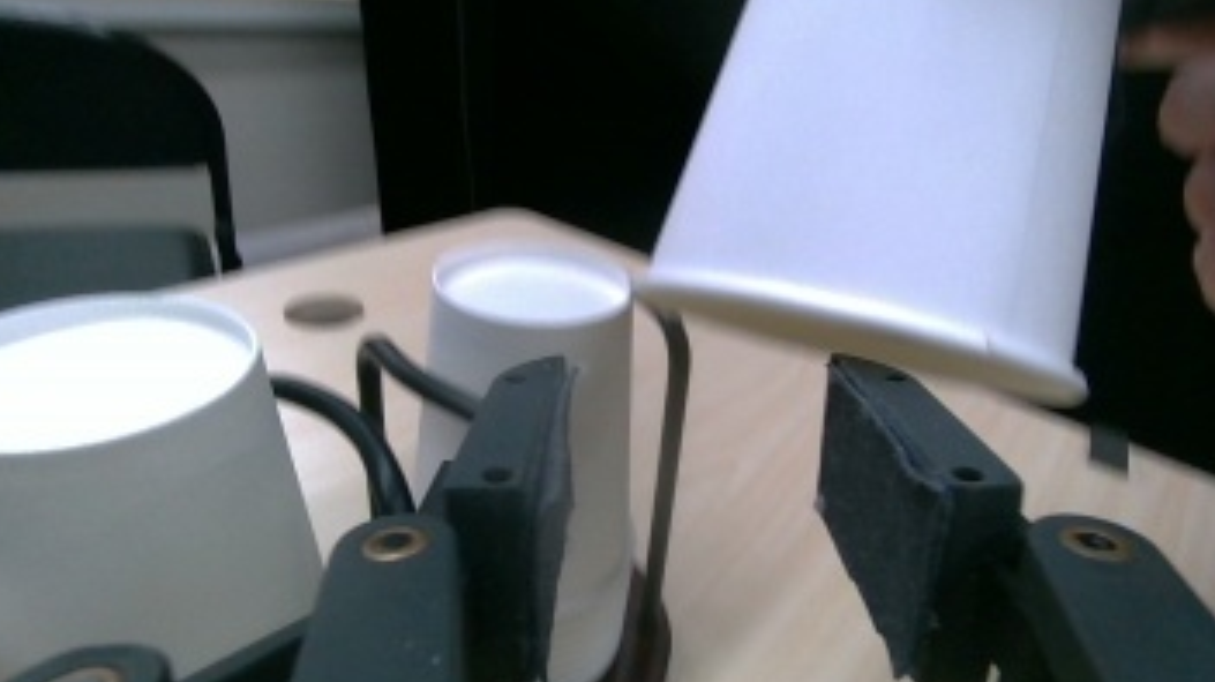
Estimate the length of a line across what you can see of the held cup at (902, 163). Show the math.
True size ~ 6.8 cm
Endpoints: (693, 143), (1096, 182)
Size in the image = sqrt((1096 - 693)**2 + (182 - 143)**2) = 405 px
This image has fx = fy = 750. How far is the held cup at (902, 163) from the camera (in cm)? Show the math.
Depth = focal length * true size / size in the image = 750 * 6.8 / 405 = 12.6 cm
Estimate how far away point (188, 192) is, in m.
1.50
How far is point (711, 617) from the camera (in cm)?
29.0
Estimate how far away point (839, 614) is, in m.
0.30
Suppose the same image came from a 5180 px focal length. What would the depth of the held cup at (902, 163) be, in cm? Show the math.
Depth = focal length * true size / size in the image = 5180 * 6.8 / 405 = 87.0 cm
